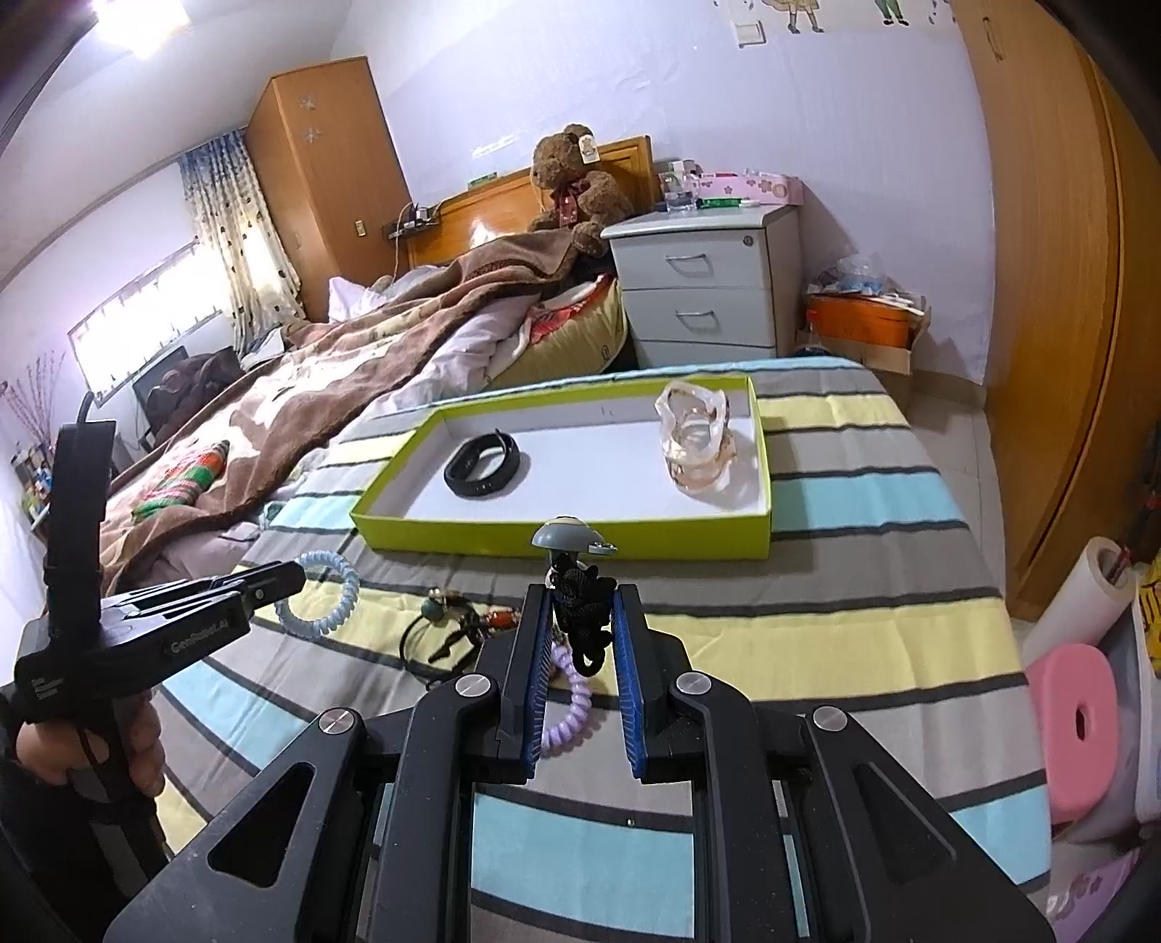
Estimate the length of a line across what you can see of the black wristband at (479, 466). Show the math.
True size ≈ 6.2 cm
Opposite edges: (444, 478), (519, 453)
Size in pixels = √((519 - 444)² + (478 - 453)²) = 79 px
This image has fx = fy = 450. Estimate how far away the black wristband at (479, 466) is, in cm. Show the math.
Depth = focal length · true size / size in pixels = 450 · 6.2 / 79 = 35.3 cm
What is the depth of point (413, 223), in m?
1.799
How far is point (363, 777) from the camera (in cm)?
6.2
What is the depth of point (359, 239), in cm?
183.0
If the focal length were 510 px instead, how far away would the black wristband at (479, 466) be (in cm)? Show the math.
Depth = focal length · true size / size in pixels = 510 · 6.2 / 79 = 40.0 cm
